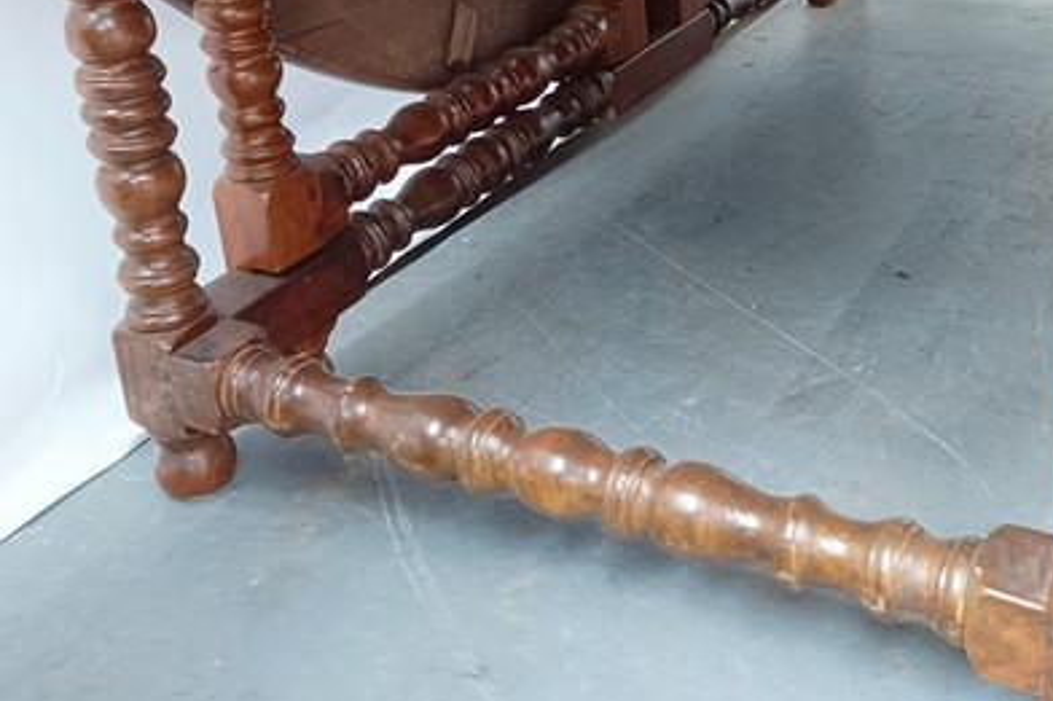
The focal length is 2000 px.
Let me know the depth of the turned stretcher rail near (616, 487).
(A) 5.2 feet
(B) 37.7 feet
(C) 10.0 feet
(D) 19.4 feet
A
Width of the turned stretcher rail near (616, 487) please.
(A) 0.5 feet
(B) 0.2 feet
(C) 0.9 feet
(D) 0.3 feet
B
